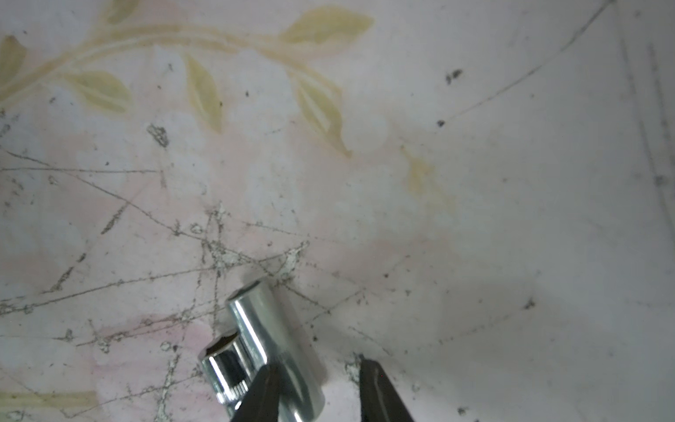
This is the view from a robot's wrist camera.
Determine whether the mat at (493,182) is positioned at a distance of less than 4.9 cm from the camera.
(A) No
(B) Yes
(A)
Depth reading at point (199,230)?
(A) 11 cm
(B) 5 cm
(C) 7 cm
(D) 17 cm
(A)
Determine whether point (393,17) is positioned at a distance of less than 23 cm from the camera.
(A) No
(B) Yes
(B)
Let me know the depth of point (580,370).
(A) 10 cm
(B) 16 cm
(A)
